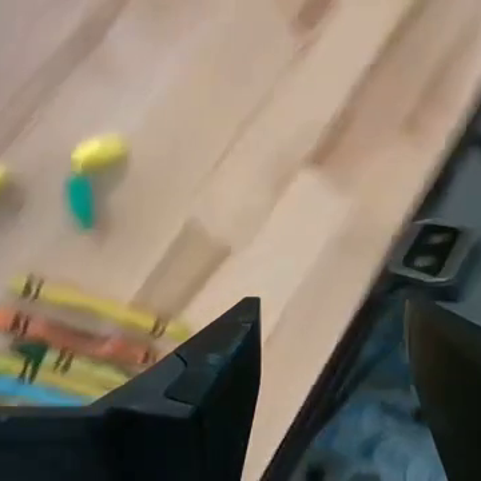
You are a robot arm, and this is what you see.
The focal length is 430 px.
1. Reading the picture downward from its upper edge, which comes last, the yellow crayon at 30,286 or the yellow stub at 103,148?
the yellow crayon
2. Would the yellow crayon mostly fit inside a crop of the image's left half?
yes
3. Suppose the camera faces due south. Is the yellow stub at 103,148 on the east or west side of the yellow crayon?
west
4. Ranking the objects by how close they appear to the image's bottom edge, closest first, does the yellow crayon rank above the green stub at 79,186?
yes
